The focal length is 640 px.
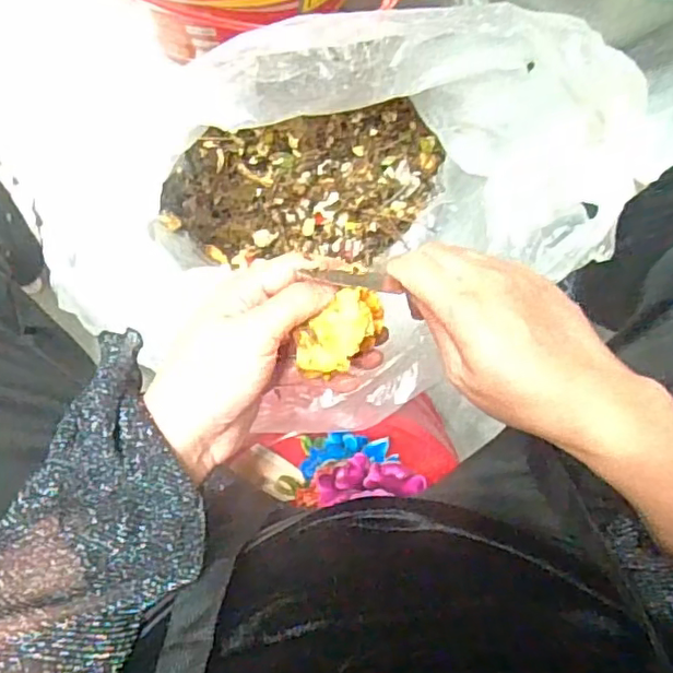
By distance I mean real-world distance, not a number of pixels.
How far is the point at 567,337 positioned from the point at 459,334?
5.5cm

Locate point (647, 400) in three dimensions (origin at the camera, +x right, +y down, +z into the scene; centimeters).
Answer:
(14.9, 3.1, 30.8)

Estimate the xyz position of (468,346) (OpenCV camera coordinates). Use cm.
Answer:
(6.6, 0.5, 32.3)

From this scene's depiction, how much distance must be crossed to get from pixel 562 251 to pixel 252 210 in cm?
34.4

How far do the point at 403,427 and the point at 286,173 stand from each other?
27.8 centimetres

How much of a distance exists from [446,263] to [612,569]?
174mm

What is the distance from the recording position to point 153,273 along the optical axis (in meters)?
0.777

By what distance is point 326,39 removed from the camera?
474 millimetres

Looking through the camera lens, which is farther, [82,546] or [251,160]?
[251,160]

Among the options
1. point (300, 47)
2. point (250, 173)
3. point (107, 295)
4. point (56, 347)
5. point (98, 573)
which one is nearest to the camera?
point (98, 573)

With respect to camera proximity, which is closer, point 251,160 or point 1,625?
point 1,625

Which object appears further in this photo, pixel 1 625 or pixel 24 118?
pixel 24 118

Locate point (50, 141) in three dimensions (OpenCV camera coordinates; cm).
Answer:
(-31.5, -21.5, 70.6)

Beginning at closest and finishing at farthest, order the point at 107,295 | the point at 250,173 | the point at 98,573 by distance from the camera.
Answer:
the point at 98,573, the point at 250,173, the point at 107,295

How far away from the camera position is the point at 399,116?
66.1cm

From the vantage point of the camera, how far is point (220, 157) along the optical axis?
652 mm

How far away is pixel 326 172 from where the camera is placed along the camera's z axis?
62.5 cm

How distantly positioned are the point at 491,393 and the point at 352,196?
36.4 centimetres

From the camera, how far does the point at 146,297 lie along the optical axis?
77.8 centimetres

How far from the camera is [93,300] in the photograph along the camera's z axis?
76.0 cm

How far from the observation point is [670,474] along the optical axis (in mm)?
292

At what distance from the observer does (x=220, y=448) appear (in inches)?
12.91

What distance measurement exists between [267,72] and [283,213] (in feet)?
0.622
